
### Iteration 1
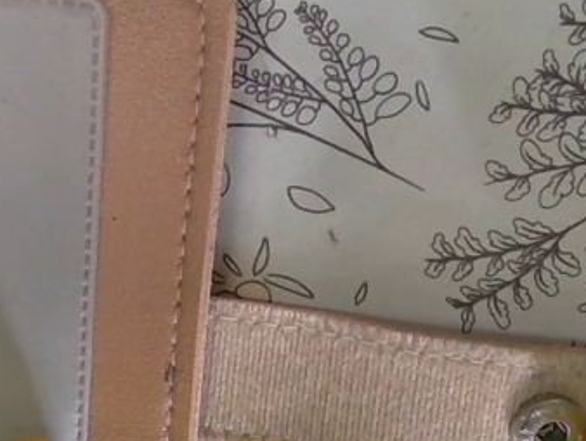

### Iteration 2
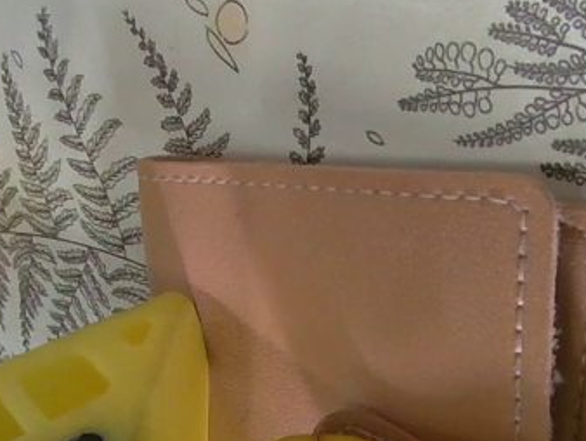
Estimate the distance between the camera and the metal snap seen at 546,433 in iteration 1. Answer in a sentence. The estimated depth of the metal snap seen at 546,433 in iteration 1 from the camera is 92 mm.
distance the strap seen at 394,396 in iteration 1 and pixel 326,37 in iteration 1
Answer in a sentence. The real-world distance between the strap seen at 394,396 in iteration 1 and pixel 326,37 in iteration 1 is approximately 50 mm.
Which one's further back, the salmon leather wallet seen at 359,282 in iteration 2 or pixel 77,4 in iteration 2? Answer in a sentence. Between the salmon leather wallet seen at 359,282 in iteration 2 and pixel 77,4 in iteration 2, the greater distance from the camera belongs to pixel 77,4 in iteration 2.
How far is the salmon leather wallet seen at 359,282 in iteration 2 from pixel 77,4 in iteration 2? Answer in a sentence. The distance separating the salmon leather wallet seen at 359,282 in iteration 2 and pixel 77,4 in iteration 2 is roughly 87 mm.
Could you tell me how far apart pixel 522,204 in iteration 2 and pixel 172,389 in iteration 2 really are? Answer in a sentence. As the crow flies, pixel 522,204 in iteration 2 to pixel 172,389 in iteration 2 is 60 mm.
